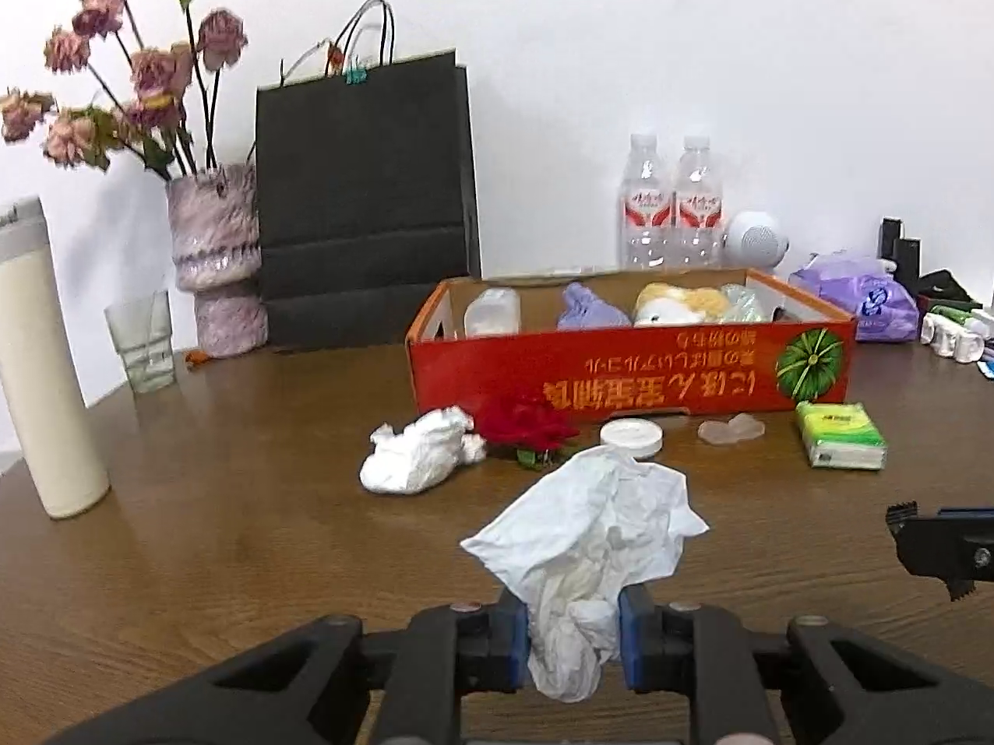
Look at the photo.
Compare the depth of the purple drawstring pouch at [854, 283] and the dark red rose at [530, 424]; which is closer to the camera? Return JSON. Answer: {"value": "dark red rose"}
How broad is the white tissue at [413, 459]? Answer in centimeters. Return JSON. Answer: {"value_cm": 3.8}
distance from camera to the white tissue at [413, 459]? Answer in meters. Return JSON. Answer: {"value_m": 0.317}
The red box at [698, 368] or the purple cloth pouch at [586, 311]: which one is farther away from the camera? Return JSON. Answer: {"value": "purple cloth pouch"}
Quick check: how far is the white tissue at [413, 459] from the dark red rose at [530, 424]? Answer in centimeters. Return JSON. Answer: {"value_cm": 7.6}
